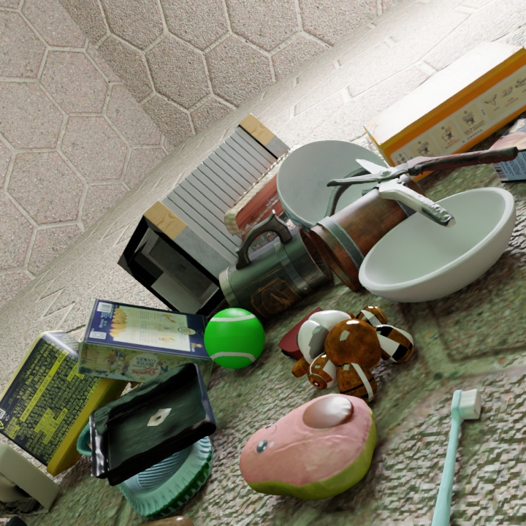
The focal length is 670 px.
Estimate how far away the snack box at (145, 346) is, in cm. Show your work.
Opposite edges: (79, 344), (213, 364)
Actual span ≈ 15.9 cm
Span in the image = √((213 - 79)² + (364 - 344)²) = 135 px
Depth = focal length · actual span / span in the image = 670 · 15.9 / 135 = 78.9 cm
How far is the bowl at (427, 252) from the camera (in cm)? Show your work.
Opposite edges: (362, 285), (515, 206)
Actual span ≈ 15.4 cm
Span in the image = √((515 - 362)² + (285 - 206)²) = 172 px
Depth = focal length · actual span / span in the image = 670 · 15.4 / 172 = 60.0 cm
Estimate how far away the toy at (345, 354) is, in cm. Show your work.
Opposite edges: (297, 346), (414, 347)
Actual span ≈ 10.0 cm
Span in the image = √((414 - 297)² + (347 - 346)²) = 117 px
Depth = focal length · actual span / span in the image = 670 · 10.0 / 117 = 57.3 cm
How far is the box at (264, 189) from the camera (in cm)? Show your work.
Opposite edges: (299, 146), (224, 223)
Actual span ≈ 14.0 cm
Span in the image = √((299 - 224)² + (223 - 146)²) = 107 px
Depth = focal length · actual span / span in the image = 670 · 14.0 / 107 = 87.7 cm
